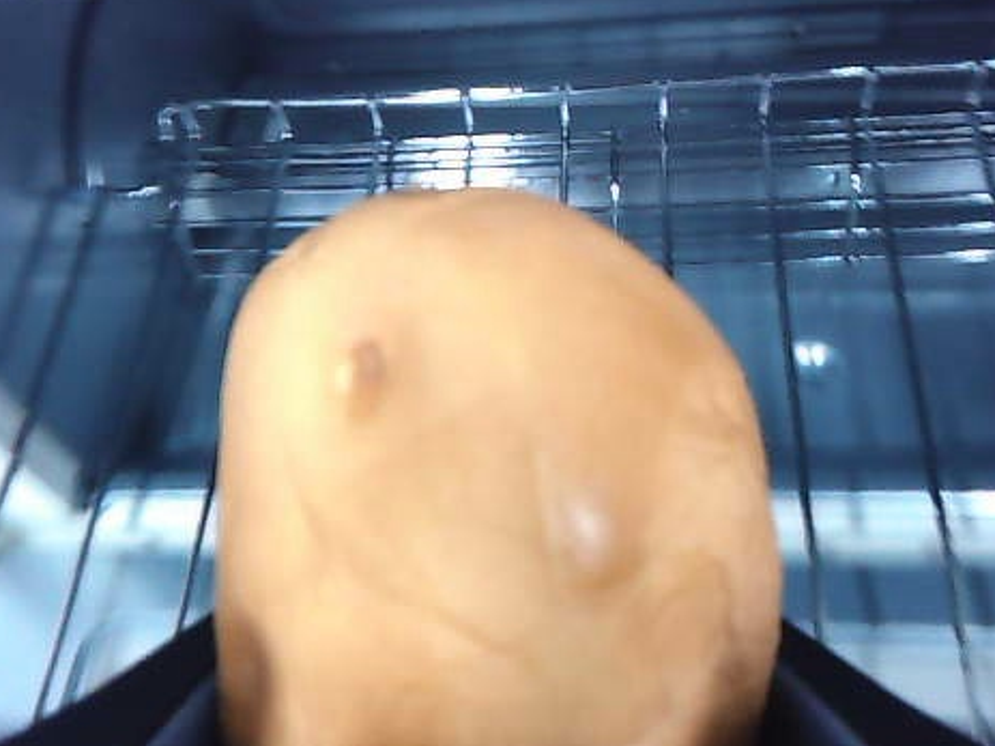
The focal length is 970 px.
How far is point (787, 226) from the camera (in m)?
0.29
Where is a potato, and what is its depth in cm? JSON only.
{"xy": [493, 547], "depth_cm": 7.8}
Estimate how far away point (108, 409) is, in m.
0.24
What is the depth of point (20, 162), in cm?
20.7
